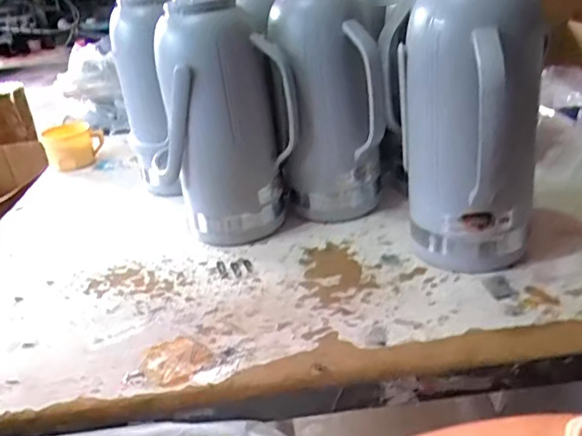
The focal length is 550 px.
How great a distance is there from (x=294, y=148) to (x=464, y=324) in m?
0.379

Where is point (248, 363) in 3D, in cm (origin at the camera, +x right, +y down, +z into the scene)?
(-4.8, 16.3, 61.9)

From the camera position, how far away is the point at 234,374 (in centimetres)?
60.4

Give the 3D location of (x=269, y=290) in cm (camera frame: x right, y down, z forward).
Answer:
(-3.0, 9.9, 75.6)

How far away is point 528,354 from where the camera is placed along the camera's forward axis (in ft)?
1.950

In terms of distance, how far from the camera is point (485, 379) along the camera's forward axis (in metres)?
0.601

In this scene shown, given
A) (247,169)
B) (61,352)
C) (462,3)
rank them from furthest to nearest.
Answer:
(247,169) → (61,352) → (462,3)

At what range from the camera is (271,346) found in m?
0.639

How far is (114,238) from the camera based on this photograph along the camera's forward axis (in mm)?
949

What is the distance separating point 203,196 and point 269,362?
33.8cm

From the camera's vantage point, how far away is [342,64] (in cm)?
77.4

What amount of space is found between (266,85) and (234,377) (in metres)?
0.418

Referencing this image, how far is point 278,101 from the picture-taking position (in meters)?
0.821

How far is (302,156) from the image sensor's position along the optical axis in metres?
0.878

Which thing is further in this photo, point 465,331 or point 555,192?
point 555,192

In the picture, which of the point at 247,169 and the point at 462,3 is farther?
the point at 247,169

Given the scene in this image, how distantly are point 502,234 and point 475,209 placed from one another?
6.3cm

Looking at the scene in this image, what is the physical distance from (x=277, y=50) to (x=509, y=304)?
1.510 ft

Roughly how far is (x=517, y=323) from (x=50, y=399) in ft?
1.743

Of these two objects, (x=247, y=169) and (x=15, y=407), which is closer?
(x=15, y=407)

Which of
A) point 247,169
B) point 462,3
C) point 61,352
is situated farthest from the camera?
point 247,169

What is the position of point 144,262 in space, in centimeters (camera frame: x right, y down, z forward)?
(-22.9, 7.0, 86.5)

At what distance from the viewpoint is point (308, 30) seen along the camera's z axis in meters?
0.774
